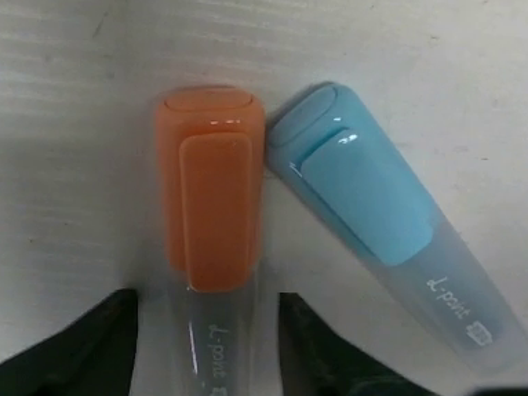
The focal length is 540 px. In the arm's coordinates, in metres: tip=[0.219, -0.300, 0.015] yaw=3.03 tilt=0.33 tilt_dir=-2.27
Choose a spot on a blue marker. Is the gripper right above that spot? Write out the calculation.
Blue marker: pixel (328, 148)
Spot straight below the gripper: (205, 303)
Gap right in the picture ~ 0.026 m
Gap up in the picture ~ 0.050 m
Picture right, in the arm's axes = (cos(yaw), sin(yaw)) = (cos(3.03), sin(3.03)) = (-0.994, 0.111)
Picture up, in the arm's axes = (-sin(yaw), cos(yaw)) = (-0.111, -0.994)
Move = gap right * picture right + gap up * picture up = 0.026 * (-0.994, 0.111) + 0.050 * (-0.111, -0.994) = (-0.031, -0.047) m
New position = tip + move = (0.219, -0.300) + (-0.031, -0.047) = (0.188, -0.347) m
Distance to move = sqrt((-0.031)**2 + (-0.047)**2) = 0.056 m
Lined up (within 0.02 m)? 0.056 >= 0.02, so no
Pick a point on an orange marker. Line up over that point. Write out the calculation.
Orange marker: pixel (210, 127)
Spot straight below the gripper: (205, 303)
Gap right in the picture ~ 0.001 m
Gap up in the picture ~ 0.056 m
Picture right, in the arm's axes = (cos(yaw), sin(yaw)) = (cos(3.03), sin(3.03)) = (-0.994, 0.111)
Picture up, in the arm's axes = (-sin(yaw), cos(yaw)) = (-0.111, -0.994)
Move = gap right * picture right + gap up * picture up = 0.001 * (-0.994, 0.111) + 0.056 * (-0.111, -0.994) = (-0.007, -0.056) m
New position = tip + move = (0.219, -0.300) + (-0.007, -0.056) = (0.212, -0.356) m
Distance to move = sqrt((-0.007)**2 + (-0.056)**2) = 0.056 m
Already lined up (within 0.02 m)? 0.056 >= 0.02, so no
